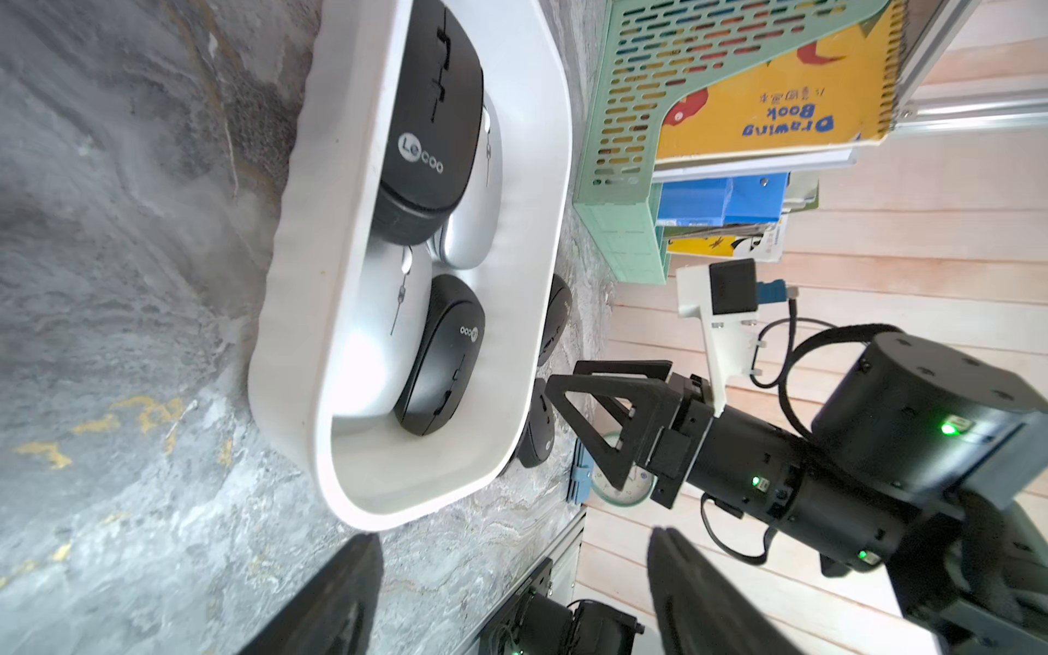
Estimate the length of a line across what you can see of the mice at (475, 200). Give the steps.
True size ≈ 9.3 cm
Edge pixels: (451, 266), (500, 135)
Size in the image = √((500 - 451)² + (266 - 135)²) = 140 px
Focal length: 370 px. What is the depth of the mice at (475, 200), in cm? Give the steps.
Distance from the camera = focal length × true size / size in the image = 370 × 9.3 / 140 = 24.6 cm
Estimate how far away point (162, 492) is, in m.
0.132
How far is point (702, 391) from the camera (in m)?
0.227
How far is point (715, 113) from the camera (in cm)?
38.3
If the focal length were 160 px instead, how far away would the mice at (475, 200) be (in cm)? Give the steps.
Distance from the camera = focal length × true size / size in the image = 160 × 9.3 / 140 = 10.6 cm
